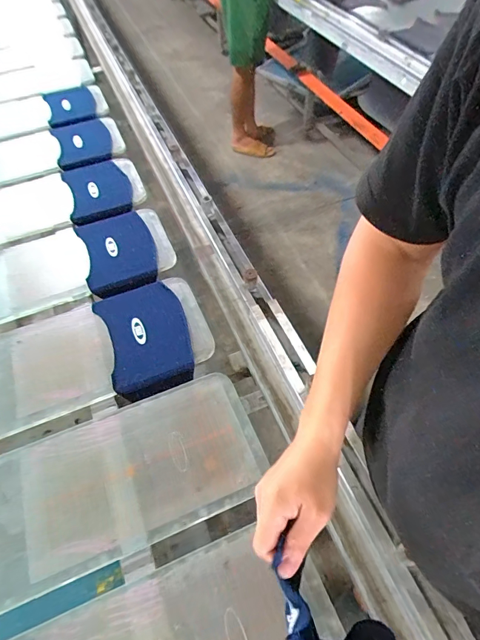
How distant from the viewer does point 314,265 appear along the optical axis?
6.153 feet

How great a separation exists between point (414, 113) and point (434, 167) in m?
0.045

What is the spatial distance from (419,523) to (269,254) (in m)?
1.686

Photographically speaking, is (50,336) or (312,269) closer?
(50,336)

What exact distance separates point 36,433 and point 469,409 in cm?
62.6

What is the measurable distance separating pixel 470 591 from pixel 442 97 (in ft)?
1.145

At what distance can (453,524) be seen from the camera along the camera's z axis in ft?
0.944

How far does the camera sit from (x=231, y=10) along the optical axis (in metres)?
1.907

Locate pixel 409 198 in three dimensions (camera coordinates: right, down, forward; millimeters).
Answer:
(140, -100, 326)

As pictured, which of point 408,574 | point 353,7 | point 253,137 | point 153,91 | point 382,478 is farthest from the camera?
point 253,137

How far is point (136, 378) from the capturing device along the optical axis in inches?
25.51

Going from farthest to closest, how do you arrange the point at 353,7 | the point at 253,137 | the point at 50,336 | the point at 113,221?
the point at 253,137
the point at 353,7
the point at 113,221
the point at 50,336

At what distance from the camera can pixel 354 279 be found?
1.337ft

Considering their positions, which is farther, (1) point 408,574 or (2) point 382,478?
(1) point 408,574

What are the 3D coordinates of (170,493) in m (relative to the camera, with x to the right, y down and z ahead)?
(-0.095, 0.237, 0.540)

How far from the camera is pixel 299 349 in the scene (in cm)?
63.5

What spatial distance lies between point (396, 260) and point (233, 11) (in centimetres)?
209.1

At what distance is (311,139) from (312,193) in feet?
1.902

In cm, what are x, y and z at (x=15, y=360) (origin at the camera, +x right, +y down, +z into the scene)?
(-38.4, 7.0, 67.6)

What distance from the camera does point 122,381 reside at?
0.645m

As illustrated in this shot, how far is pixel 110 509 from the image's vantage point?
53.3 centimetres

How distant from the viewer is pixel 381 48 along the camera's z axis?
53.65 inches

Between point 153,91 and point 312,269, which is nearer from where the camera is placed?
point 312,269
